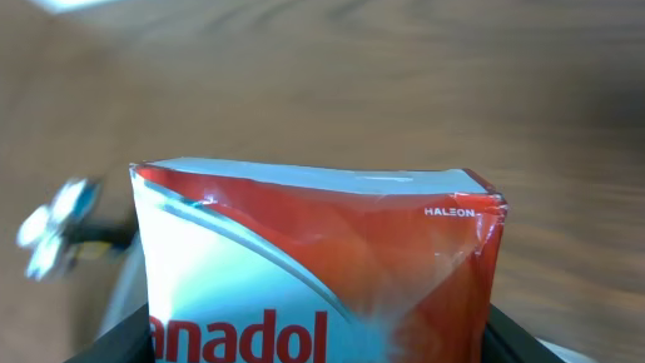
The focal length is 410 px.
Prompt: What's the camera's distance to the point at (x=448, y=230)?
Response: 0.069 m.

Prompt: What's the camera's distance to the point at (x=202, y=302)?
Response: 0.069 m.

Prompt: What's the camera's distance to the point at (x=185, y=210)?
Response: 0.069 m.

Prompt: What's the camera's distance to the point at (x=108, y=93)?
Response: 0.630 m.

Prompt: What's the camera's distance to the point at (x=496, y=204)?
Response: 0.070 m.

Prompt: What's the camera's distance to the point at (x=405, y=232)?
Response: 0.069 m.

